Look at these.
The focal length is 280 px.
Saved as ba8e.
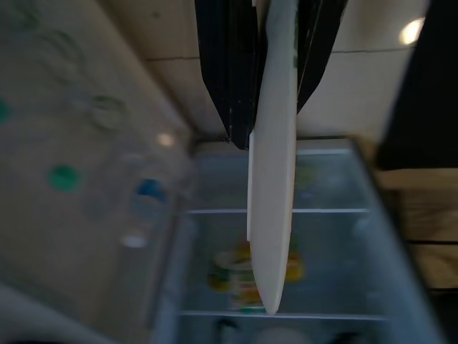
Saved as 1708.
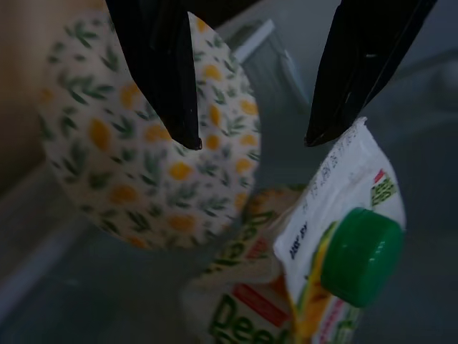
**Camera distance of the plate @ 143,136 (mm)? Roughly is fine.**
158 mm

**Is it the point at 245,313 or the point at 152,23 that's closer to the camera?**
the point at 152,23

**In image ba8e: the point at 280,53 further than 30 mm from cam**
yes

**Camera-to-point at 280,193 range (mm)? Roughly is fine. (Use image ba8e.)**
71 mm

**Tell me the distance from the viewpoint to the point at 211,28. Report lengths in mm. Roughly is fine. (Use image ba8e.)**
67 mm

